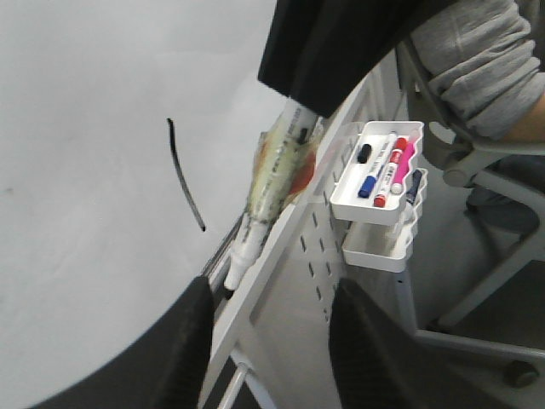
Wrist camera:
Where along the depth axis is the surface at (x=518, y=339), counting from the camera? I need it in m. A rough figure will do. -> 1.00 m
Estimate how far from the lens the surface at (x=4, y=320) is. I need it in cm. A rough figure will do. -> 18 cm
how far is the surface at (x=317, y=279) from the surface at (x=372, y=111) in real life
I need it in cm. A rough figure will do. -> 32 cm
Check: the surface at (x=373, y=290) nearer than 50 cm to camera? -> no
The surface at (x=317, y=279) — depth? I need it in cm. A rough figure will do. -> 50 cm
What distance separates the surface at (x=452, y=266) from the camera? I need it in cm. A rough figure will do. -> 119 cm
